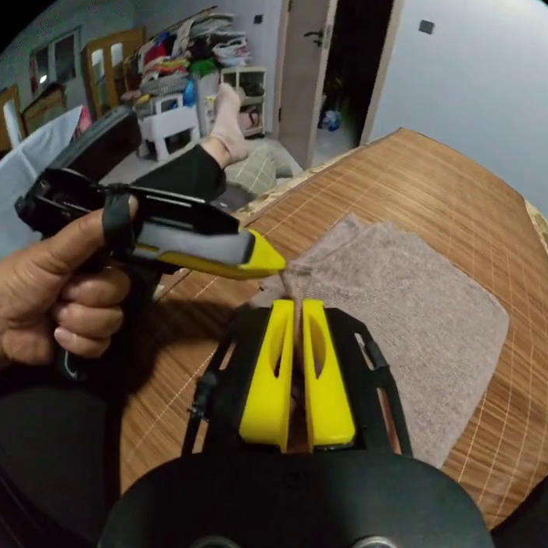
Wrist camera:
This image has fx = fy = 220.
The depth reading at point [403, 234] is 0.392 meters.
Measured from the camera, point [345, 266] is 0.326 meters away.
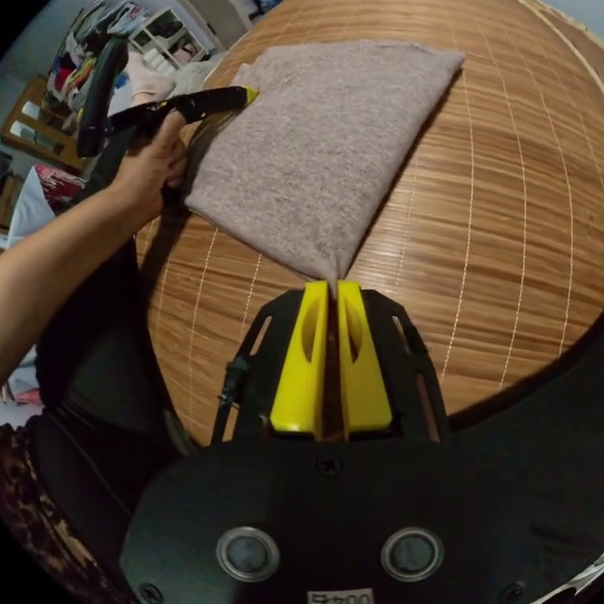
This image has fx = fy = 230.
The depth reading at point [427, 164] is 0.189 meters.
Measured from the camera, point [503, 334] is 0.158 meters away.
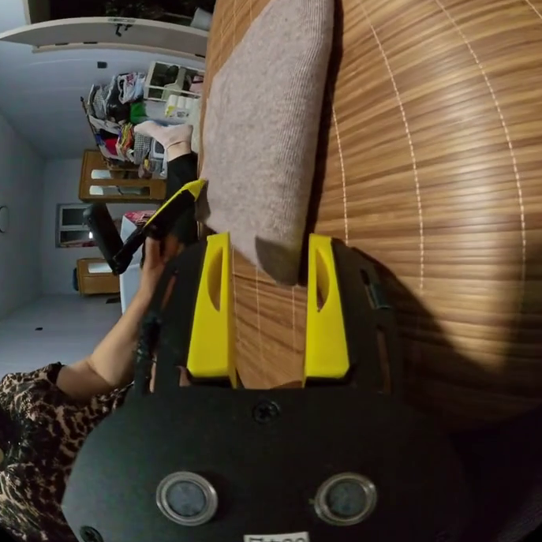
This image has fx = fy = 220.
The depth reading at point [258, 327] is 0.325 meters.
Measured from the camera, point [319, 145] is 0.186 meters away.
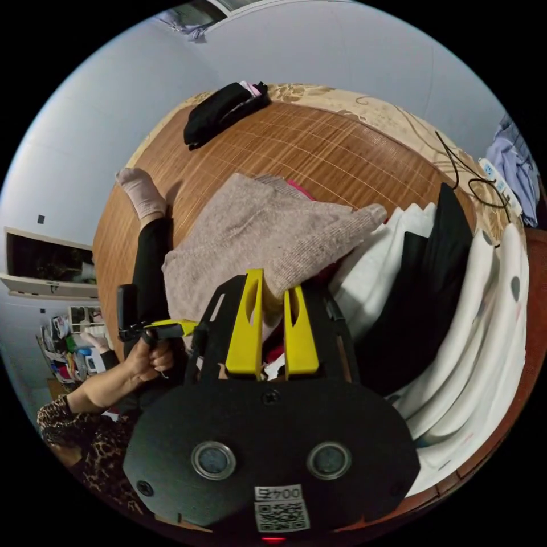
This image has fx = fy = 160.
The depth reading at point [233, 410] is 0.044 meters.
